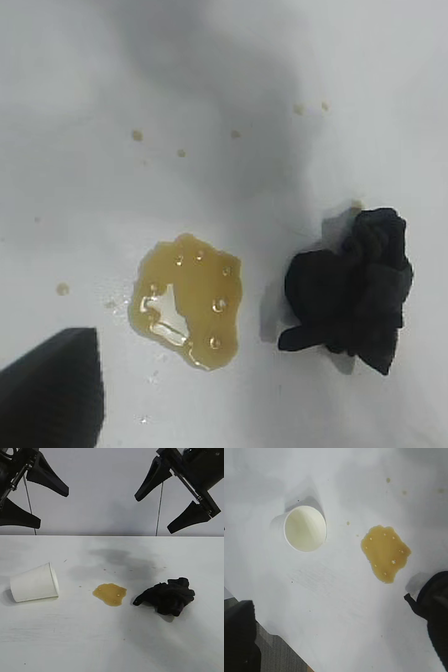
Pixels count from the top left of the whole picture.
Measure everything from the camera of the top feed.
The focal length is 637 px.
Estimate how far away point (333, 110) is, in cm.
41.6
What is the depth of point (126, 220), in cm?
29.6
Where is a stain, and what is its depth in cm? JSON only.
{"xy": [208, 290], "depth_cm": 32.6}
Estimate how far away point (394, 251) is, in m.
0.389
